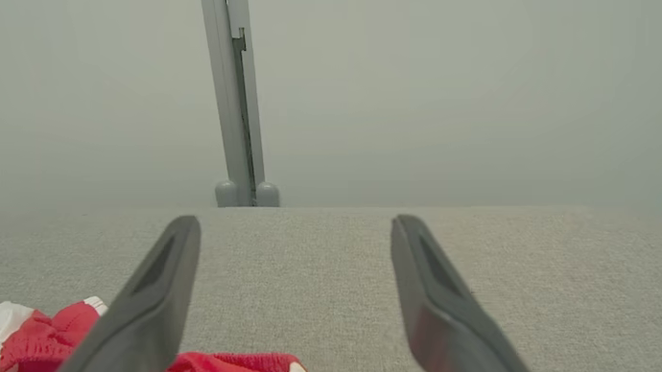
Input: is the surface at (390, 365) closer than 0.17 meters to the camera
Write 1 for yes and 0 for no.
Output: 0
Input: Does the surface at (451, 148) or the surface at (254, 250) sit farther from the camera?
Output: surface at (451, 148)
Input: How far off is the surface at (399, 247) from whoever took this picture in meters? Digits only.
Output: 0.103
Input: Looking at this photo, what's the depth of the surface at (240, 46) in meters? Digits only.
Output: 0.719
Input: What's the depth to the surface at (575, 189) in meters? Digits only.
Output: 0.800
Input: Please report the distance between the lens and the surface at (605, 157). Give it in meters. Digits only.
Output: 0.774
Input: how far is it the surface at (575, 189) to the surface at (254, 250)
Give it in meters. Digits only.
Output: 0.600
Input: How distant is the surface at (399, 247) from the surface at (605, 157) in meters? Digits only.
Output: 0.789
